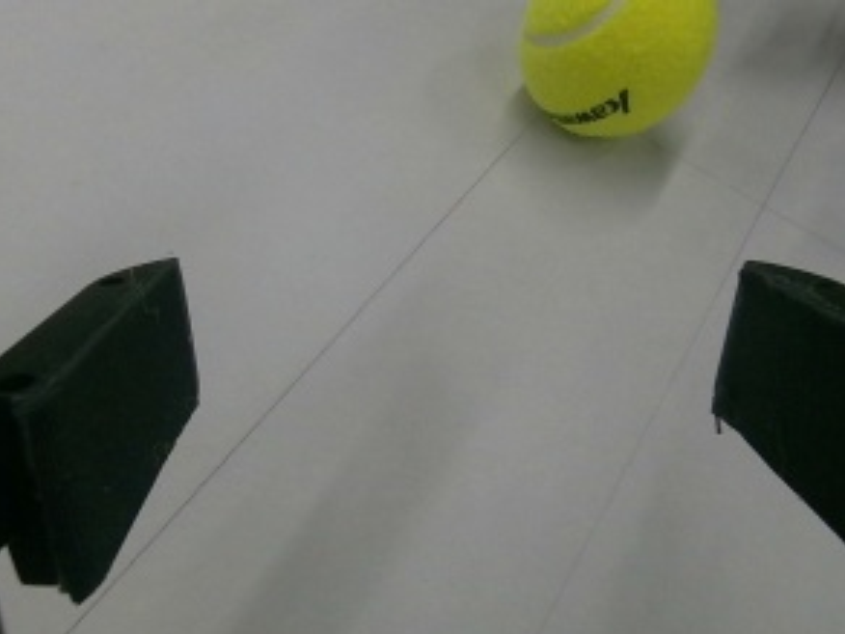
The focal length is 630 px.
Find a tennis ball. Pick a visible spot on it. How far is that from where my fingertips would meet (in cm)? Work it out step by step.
Where the fingertips would meet: pixel (444, 320), depth ≈ 10.8 cm
Tennis ball: pixel (614, 53), depth ≈ 19.8 cm
Ahead = object depth − fingertip depth = 19.8 − 10.8 = 9.0 cm
Right of the fingertips ≈ 5.8 cm
Down from the fingertips ≈ -8.8 cm
Distance = √(ahead² + right² + down²) = √(9.0² + 5.8² + (-8.8)²) = 13.9 cm
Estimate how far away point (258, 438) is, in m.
0.17
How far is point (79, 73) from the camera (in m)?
0.23
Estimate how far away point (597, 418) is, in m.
0.19
